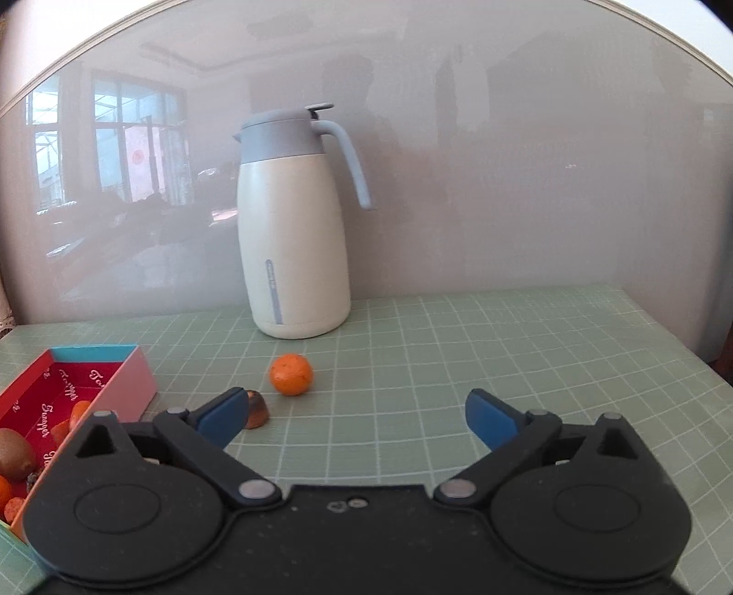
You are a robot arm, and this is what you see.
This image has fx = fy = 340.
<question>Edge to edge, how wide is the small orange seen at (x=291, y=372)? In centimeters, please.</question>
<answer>around 4.0 cm</answer>
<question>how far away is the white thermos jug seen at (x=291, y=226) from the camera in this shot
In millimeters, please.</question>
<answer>around 354 mm</answer>
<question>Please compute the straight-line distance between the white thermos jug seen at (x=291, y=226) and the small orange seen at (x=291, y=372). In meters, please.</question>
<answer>around 0.157 m</answer>
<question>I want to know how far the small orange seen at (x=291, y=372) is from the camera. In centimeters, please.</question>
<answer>around 29.6 cm</answer>
